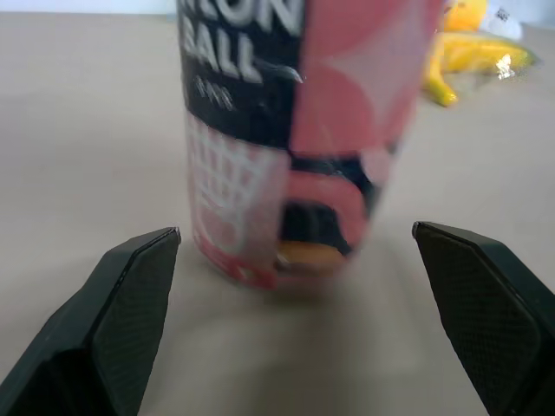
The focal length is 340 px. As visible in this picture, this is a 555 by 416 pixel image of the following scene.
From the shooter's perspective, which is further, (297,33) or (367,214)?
(367,214)

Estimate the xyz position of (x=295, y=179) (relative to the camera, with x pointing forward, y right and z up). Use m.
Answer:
(0.084, 0.004, 0.007)

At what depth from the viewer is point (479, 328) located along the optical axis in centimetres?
7.1

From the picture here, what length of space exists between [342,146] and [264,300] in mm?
58

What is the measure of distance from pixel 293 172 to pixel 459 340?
5.6 centimetres

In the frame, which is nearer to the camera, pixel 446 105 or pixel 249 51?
pixel 249 51

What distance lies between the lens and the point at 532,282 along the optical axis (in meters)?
0.064

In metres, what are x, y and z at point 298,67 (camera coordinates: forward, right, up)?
(0.067, 0.004, 0.028)

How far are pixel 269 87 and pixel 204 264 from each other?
71 mm

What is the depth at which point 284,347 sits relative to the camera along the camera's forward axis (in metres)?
0.096

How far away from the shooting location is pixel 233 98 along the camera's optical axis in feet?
0.248

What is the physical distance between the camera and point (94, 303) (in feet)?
0.200

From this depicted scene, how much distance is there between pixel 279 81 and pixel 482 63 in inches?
14.28

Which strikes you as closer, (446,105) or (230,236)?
(230,236)

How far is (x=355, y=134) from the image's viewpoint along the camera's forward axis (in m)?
0.078

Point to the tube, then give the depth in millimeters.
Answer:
(295, 130), 75 millimeters

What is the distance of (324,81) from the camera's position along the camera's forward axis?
68mm

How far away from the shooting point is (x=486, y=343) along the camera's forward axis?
6.9 centimetres
